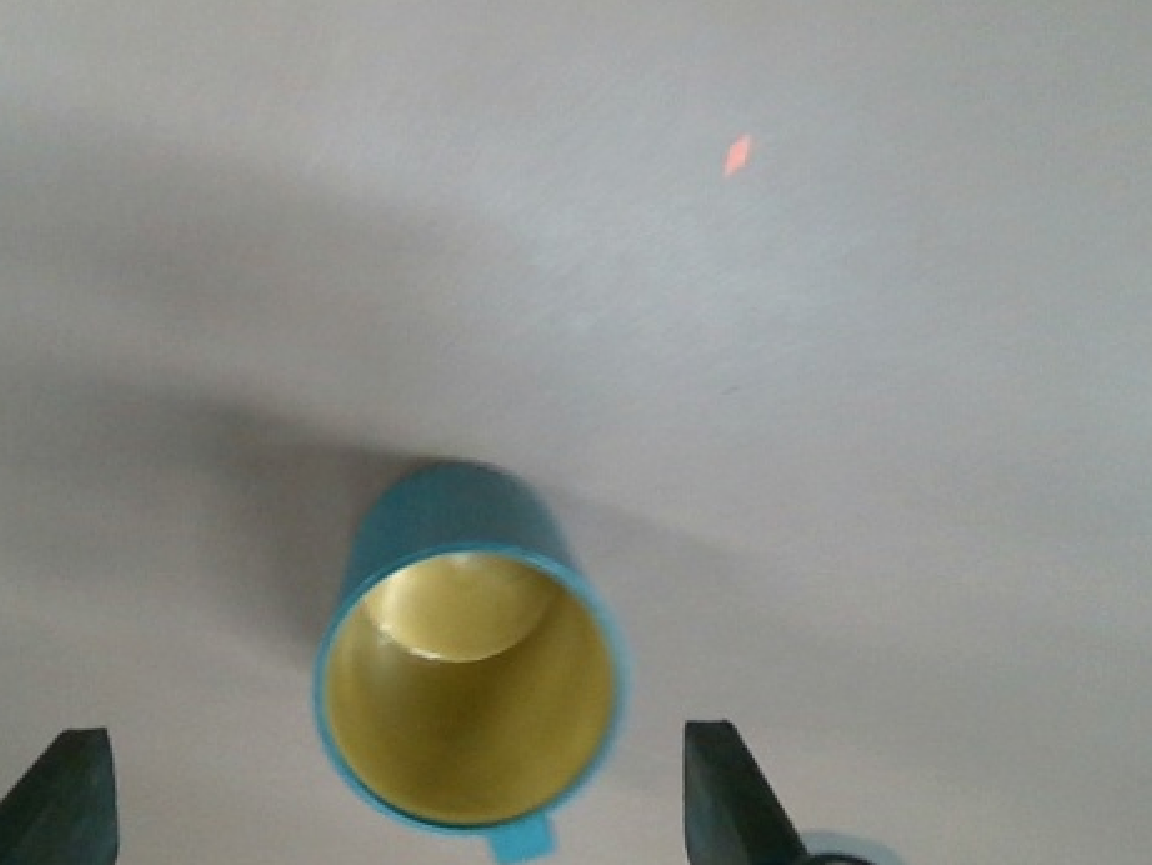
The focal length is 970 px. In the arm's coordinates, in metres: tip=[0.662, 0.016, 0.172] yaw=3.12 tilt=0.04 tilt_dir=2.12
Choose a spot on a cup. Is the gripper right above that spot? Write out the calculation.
Cup: at (471, 658)
Spot straight below the gripper: (412, 568)
Gap right in the picture ~ 0.017 m
Gap up in the picture ~ -0.061 m
Picture right, in the arm's axes = (cos(yaw), sin(yaw)) = (cos(3.12), sin(3.12)) = (-1.000, 0.022)
Picture up, in the arm's axes = (-sin(yaw), cos(yaw)) = (-0.022, -1.000)
Move = gap right * picture right + gap up * picture up = 0.017 * (-1.000, 0.022) + (-0.061) * (-0.022, -1.000) = (-0.016, 0.061) m
Goal = tip + move = (0.662, 0.016) + (-0.016, 0.061) = (0.646, 0.077) m
Distance to move = sqrt((-0.016)**2 + 0.061**2) = 0.063 m
Lined up (within 0.02 m)? 0.063 >= 0.02, so no
